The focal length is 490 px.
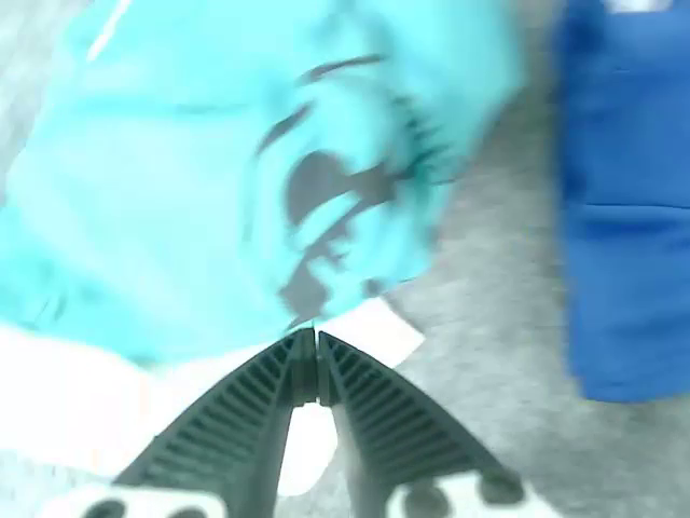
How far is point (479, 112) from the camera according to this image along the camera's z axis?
0.19m

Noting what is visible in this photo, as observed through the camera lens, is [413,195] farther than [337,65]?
Yes

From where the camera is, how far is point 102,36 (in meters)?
0.20

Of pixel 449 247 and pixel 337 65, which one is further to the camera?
pixel 449 247

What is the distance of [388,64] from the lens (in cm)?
19.6

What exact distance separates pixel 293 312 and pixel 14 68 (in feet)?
0.56

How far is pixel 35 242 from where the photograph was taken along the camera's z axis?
7.96 inches

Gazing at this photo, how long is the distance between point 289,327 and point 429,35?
0.421 ft

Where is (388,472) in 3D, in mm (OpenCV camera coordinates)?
(8, 36, 82)

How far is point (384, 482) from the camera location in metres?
0.08

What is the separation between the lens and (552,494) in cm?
24.5

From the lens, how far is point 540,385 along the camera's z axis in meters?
0.23

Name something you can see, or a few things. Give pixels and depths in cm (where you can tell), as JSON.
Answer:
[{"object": "white shirt", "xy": [65, 399]}, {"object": "crumpled teal shirt", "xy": [216, 162], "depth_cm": 18.4}, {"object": "blue shirt", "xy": [625, 194], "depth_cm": 21.5}]

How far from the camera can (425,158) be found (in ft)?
0.66

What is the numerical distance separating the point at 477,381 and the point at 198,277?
0.456ft

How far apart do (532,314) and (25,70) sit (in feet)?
0.85

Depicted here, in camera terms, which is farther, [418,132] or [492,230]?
[492,230]

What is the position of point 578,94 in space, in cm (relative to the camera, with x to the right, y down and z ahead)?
(10.0, -7.1, 20.8)
